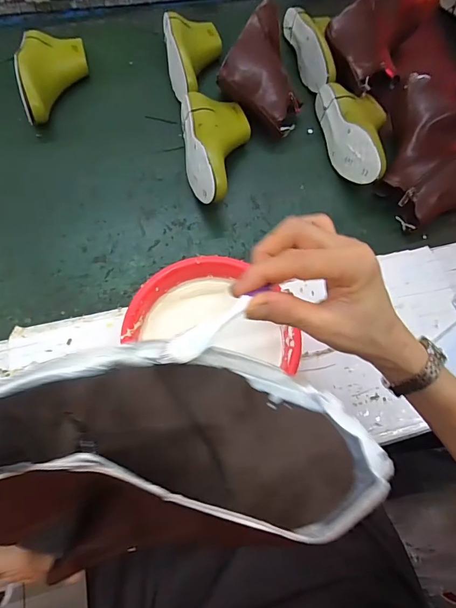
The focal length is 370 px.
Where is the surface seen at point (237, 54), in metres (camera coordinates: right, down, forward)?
(0.017, -0.426, 0.640)

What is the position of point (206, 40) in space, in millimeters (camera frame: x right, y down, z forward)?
(-43, -522, 743)

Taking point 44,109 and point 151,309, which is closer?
point 151,309

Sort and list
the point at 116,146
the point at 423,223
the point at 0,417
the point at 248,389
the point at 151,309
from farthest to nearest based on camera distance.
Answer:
the point at 116,146 → the point at 423,223 → the point at 151,309 → the point at 248,389 → the point at 0,417

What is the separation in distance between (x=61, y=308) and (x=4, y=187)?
0.874ft

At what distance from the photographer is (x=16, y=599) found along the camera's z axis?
37.59 inches

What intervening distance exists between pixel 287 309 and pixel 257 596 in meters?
0.285

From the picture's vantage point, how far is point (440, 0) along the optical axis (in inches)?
35.17

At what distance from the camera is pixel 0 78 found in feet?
2.413

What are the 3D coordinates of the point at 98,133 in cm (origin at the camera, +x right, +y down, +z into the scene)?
(-23.7, -31.4, 69.0)

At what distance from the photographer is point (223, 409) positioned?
23.4 centimetres

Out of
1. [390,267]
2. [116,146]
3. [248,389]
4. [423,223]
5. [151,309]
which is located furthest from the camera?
[116,146]

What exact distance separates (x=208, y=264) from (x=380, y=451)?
11.31 inches

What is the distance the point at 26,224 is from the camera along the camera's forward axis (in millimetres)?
590

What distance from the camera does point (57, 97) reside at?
695 millimetres

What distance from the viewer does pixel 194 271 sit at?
44.7 centimetres

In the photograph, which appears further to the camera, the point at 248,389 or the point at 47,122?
the point at 47,122

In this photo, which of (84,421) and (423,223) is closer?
(84,421)

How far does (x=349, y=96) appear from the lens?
682mm

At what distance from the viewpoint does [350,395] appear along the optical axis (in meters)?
0.467

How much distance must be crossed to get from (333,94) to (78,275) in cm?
54.2

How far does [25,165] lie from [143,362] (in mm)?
605

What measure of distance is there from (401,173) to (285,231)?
1.511ft
